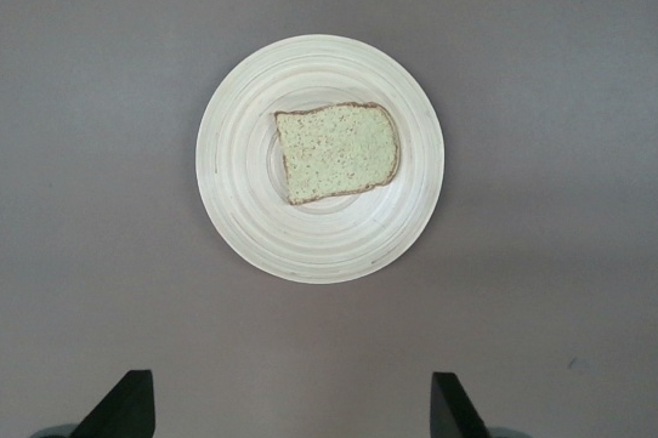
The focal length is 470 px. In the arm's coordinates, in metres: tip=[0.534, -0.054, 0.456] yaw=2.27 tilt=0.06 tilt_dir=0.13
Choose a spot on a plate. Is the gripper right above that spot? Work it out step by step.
Plate: pixel (330, 240)
Where the gripper would land: (326, 221)
Offset right in the image ≈ 0.006 m
Offset up in the image ≈ -0.024 m
Image right, in the arm's axes = (cos(yaw), sin(yaw)) = (cos(2.27), sin(2.27)) = (-0.644, 0.765)
Image up, in the arm's axes = (-sin(yaw), cos(yaw)) = (-0.765, -0.644)
Move = offset right × image right + offset up × image up = 0.006 × (-0.644, 0.765) + (-0.024) × (-0.765, -0.644) = (0.014, 0.020) m
Goal = tip + move = (0.534, -0.054) + (0.014, 0.020) = (0.548, -0.034) m
Length of the move = √(0.014² + 0.020²) = 0.024 m
Lined up (within 0.02 m)? 0.024 ≥ 0.02, so no
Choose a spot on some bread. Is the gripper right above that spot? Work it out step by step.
Bread: pixel (340, 147)
Where the gripper would land: (326, 221)
Offset right in the image ≈ 0.020 m
Offset up in the image ≈ 0.094 m
Image right, in the arm's axes = (cos(yaw), sin(yaw)) = (cos(2.27), sin(2.27)) = (-0.644, 0.765)
Image up, in the arm's axes = (-sin(yaw), cos(yaw)) = (-0.765, -0.644)
Move = offset right × image right + offset up × image up = 0.020 × (-0.644, 0.765) + 0.094 × (-0.765, -0.644) = (-0.085, -0.045) m
Goal = tip + move = (0.534, -0.054) + (-0.085, -0.045) = (0.449, -0.099) m
Length of the move = √((-0.085)² + (-0.045)²) = 0.096 m
Lined up (within 0.02 m)? 0.096 ≥ 0.02, so no
